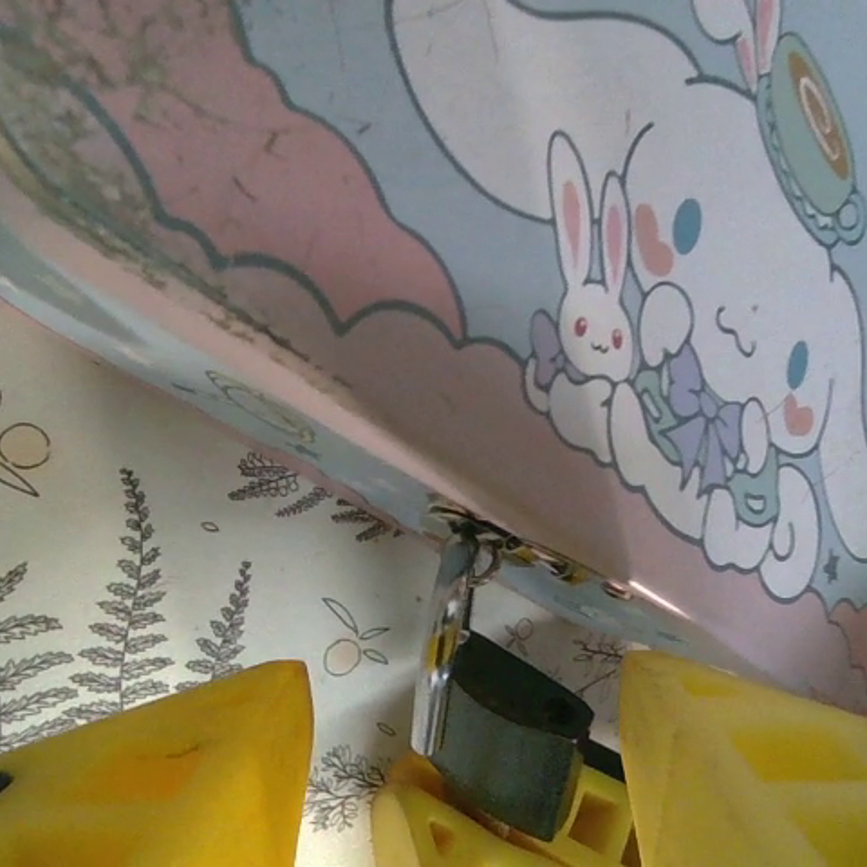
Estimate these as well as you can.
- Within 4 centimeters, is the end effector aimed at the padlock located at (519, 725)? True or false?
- true
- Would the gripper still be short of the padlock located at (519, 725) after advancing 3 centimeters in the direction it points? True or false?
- false
